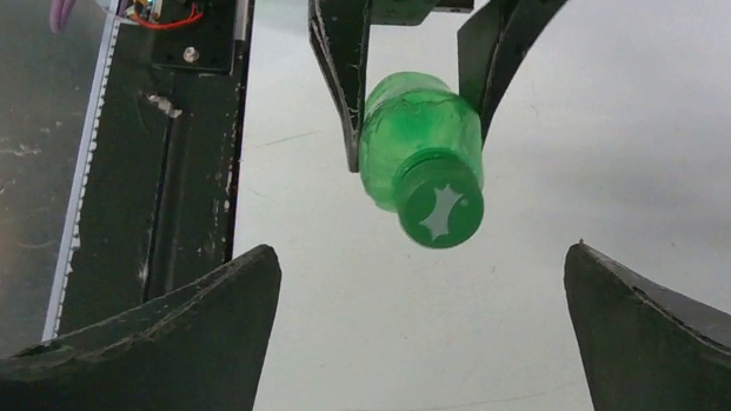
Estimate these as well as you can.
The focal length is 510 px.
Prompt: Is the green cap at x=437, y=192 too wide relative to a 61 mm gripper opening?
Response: no

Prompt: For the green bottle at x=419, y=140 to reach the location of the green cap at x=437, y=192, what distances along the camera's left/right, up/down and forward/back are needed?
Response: right 7 mm, then down 21 mm, then back 22 mm

